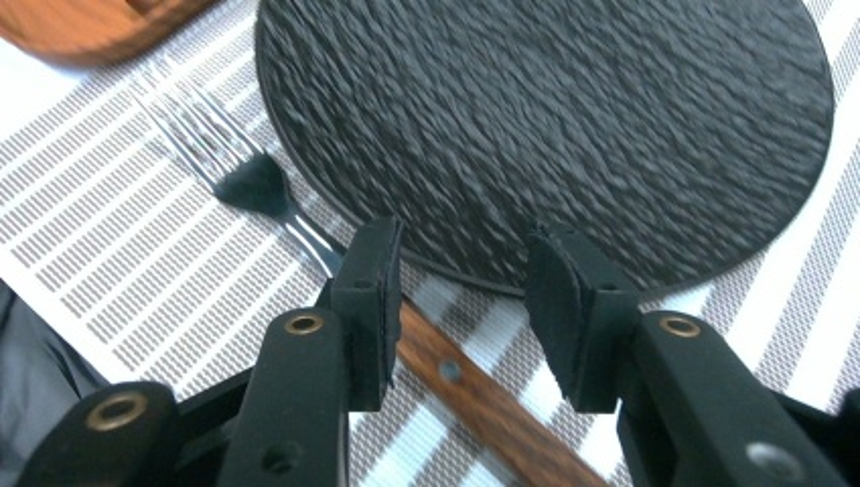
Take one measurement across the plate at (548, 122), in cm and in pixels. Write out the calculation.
Actual span ≈ 19.7 cm
Edge pixels: (282, 144), (828, 144)
Apparent span = 828 − 282 = 546 px
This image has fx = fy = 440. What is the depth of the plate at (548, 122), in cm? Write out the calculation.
Distance = focal length × actual span ÷ apparent span = 440 × 19.7 ÷ 546 = 15.9 cm
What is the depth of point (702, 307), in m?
0.154
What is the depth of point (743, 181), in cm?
15.4
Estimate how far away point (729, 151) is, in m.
0.160
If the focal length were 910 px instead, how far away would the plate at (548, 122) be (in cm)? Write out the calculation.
Distance = focal length × actual span ÷ apparent span = 910 × 19.7 ÷ 546 = 32.8 cm
